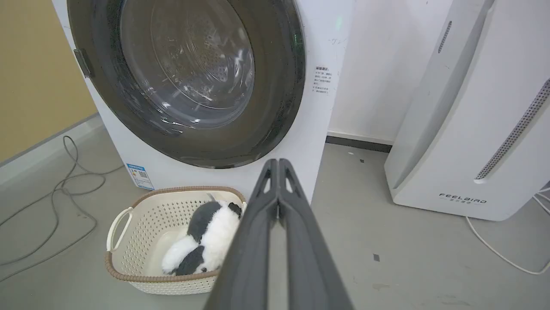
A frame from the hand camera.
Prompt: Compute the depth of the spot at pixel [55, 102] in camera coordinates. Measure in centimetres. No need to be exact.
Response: 89 centimetres

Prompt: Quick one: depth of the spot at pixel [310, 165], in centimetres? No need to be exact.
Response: 51 centimetres

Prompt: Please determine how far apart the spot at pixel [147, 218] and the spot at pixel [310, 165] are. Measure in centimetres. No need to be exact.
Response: 46 centimetres

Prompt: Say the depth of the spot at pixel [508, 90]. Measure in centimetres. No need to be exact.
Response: 44 centimetres

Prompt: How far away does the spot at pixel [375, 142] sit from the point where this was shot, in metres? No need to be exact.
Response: 0.98 metres

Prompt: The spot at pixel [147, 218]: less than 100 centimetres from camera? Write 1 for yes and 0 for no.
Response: 1

